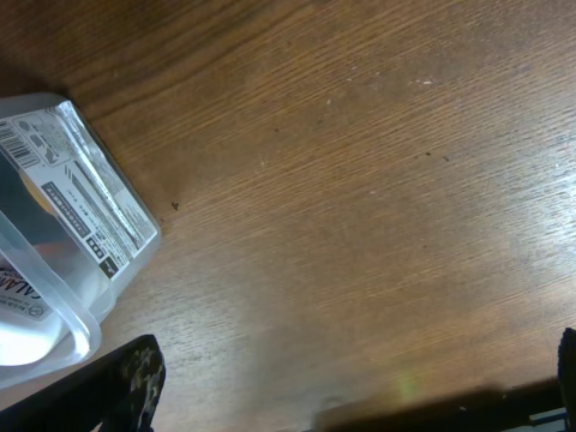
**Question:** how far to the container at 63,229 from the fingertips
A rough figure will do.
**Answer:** roughly 7 inches

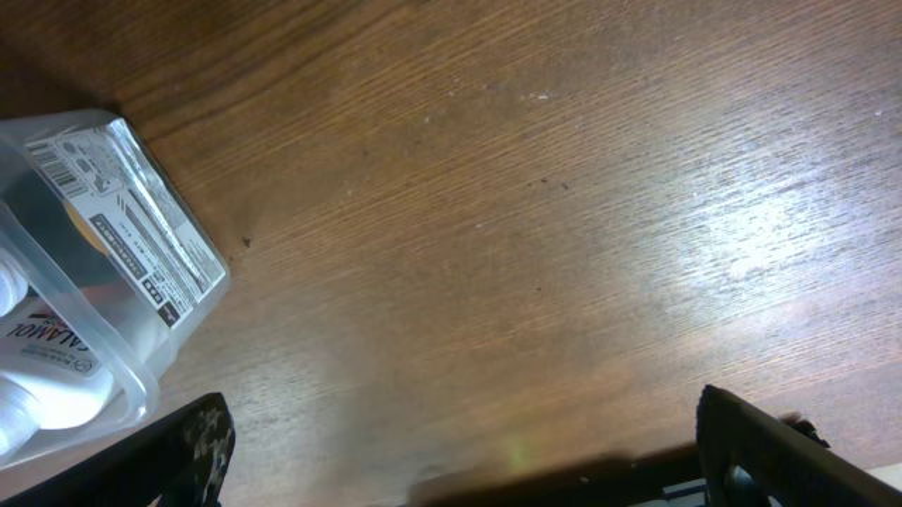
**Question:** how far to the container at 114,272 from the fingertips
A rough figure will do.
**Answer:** roughly 7 inches

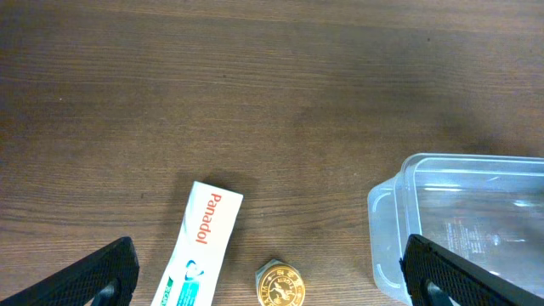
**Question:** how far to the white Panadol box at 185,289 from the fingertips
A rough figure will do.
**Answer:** roughly 7 inches

